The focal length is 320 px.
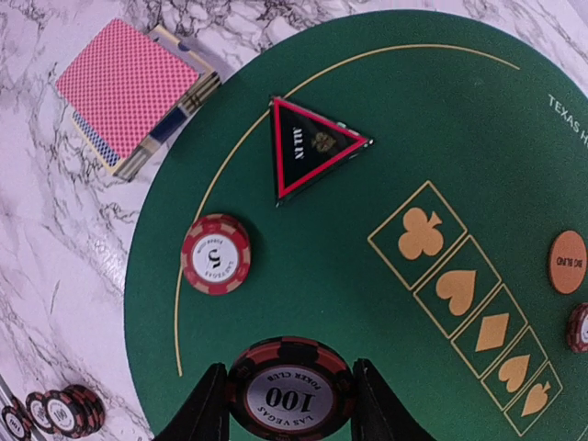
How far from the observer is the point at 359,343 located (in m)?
0.179

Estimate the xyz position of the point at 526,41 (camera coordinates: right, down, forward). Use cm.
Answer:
(21.7, -15.9, 19.7)

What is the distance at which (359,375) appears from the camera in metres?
0.084

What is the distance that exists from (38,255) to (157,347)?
11.9 centimetres

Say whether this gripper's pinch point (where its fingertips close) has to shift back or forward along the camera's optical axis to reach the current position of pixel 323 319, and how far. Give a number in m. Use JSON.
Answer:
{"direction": "forward", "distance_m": 0.087}

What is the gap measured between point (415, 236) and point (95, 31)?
0.295 meters

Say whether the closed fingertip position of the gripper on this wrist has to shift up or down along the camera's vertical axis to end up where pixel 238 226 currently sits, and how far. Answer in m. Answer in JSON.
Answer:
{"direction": "up", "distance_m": 0.047}

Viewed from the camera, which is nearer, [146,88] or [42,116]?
[146,88]

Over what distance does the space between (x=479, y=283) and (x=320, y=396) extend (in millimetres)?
154

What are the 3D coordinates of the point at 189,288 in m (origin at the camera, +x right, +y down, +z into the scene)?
(-0.058, 0.042, 0.183)

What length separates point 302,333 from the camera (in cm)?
18.0

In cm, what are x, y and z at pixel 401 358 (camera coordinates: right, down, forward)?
(7.3, 8.8, 17.7)

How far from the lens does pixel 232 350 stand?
0.179 m

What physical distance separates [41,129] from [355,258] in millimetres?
257

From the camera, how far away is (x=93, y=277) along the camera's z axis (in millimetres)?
186

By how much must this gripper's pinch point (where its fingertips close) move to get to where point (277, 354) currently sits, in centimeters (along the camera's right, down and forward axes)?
(-0.3, -1.5, -1.3)

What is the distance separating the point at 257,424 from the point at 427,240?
0.147m

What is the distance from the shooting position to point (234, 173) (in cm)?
18.8

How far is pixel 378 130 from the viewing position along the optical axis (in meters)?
0.189

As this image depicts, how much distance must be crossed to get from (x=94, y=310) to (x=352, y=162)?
197mm

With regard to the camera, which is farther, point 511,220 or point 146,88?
point 511,220

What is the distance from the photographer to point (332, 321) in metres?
0.180

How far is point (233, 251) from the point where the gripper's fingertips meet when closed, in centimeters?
8.9

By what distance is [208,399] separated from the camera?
0.071m
